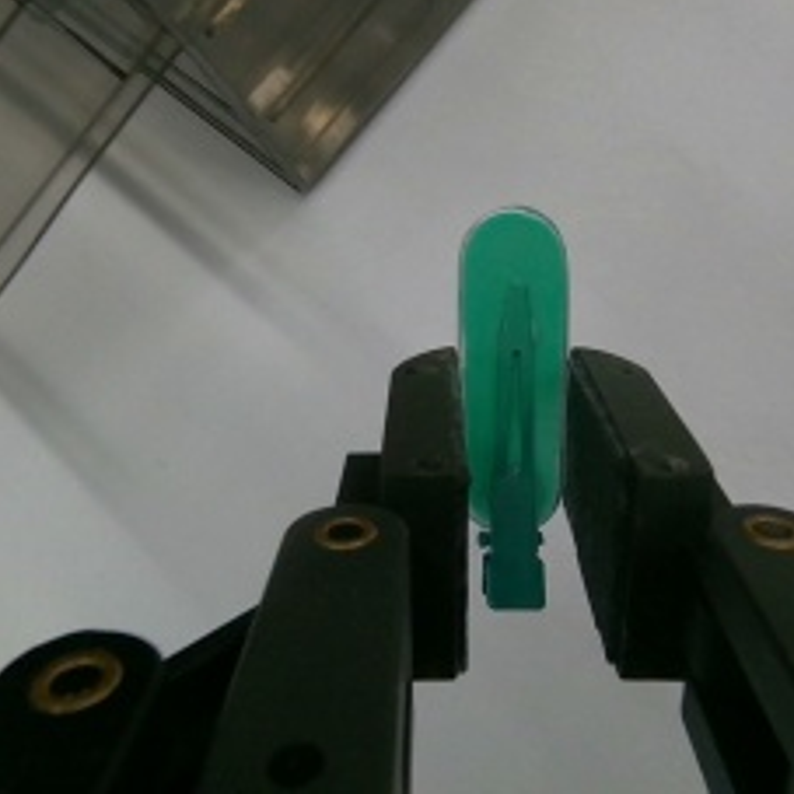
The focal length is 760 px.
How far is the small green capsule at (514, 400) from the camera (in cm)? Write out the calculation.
True span ≈ 4.8 cm
Opposite edges: (514, 211), (514, 610)
Apparent span = 610 - 211 = 399 px
Depth = focal length · true span / apparent span = 760 · 4.8 / 399 = 9.1 cm
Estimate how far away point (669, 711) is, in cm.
17.7
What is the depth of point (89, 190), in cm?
23.7
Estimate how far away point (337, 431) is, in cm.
20.6
